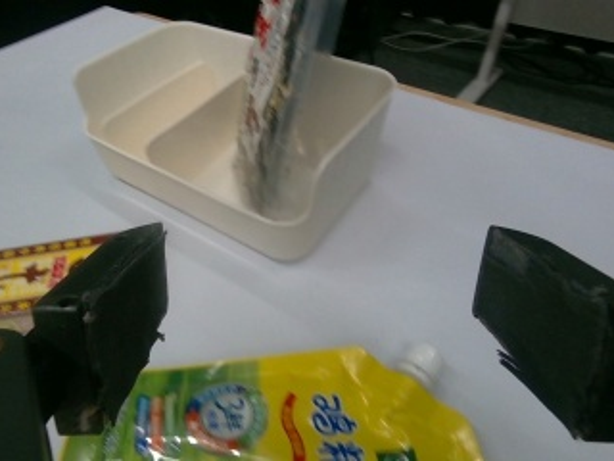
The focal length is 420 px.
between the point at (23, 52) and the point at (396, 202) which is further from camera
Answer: the point at (23, 52)
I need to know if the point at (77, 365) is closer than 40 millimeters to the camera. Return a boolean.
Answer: false
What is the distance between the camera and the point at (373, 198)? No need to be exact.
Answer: 350 millimeters
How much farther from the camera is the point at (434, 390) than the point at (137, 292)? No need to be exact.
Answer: 165 millimeters
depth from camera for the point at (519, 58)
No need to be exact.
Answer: 1807 millimeters
